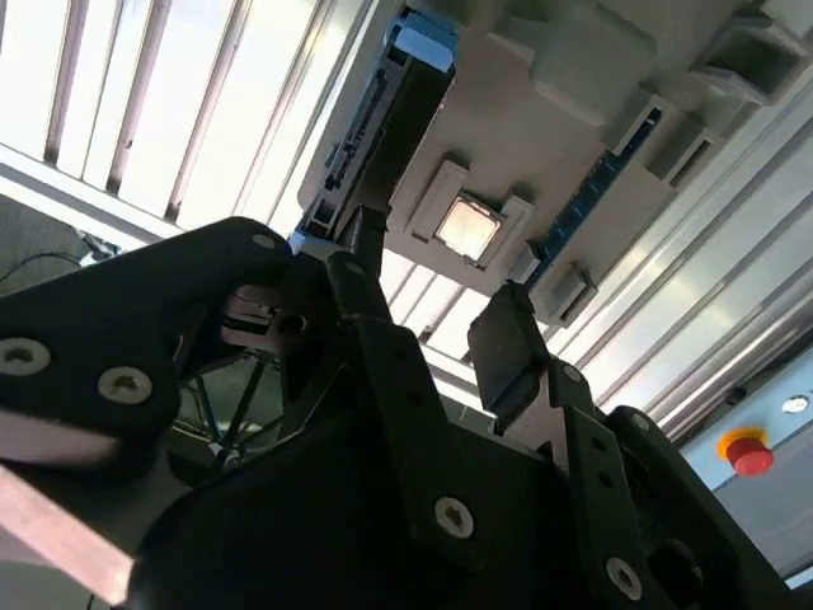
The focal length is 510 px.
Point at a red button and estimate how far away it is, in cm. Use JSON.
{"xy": [750, 456], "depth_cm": 37.3}
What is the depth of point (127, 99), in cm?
30.3
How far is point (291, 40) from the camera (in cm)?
28.3
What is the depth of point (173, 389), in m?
0.067
